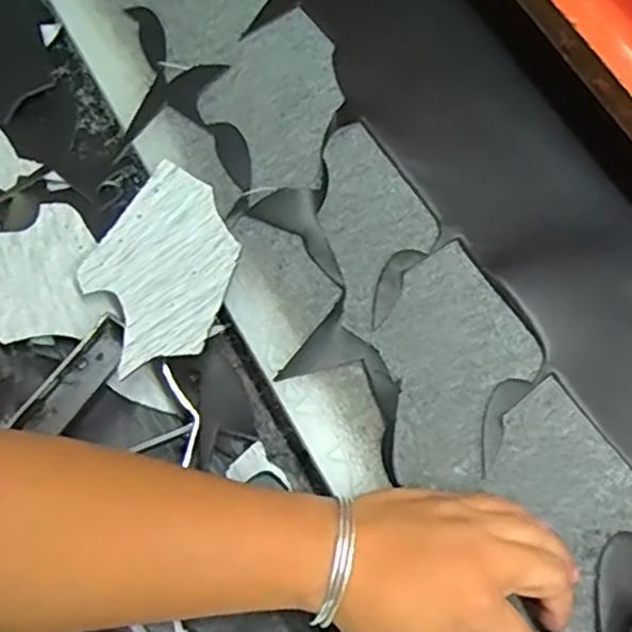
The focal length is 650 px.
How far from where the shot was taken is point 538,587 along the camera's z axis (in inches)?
12.68

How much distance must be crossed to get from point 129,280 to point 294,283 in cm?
10.5

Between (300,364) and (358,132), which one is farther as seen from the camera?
(358,132)

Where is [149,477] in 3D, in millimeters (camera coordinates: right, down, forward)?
(-83, 80, 323)

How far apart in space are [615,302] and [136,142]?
32.8 centimetres

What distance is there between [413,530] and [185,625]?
14.6 cm

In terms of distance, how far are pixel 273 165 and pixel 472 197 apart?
13.5cm

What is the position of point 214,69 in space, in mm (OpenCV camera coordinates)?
(-71, -173, 456)

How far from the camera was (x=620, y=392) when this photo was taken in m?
0.40

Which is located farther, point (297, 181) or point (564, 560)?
point (297, 181)

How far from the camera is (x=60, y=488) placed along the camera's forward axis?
294 mm

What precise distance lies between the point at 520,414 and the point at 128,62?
1.141 ft

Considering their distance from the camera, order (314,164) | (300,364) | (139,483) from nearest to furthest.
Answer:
(139,483) < (300,364) < (314,164)

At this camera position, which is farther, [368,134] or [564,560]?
[368,134]

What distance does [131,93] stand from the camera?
443 mm

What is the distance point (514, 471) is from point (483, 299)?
4.22 inches

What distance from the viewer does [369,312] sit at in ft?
1.34

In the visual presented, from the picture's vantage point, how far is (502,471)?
383mm

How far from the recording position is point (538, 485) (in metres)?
0.38

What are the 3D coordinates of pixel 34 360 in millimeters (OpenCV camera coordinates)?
(-178, 28, 412)

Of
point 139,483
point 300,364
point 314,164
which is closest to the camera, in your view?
point 139,483

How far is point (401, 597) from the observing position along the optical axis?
307mm

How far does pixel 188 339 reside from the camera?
0.39 metres
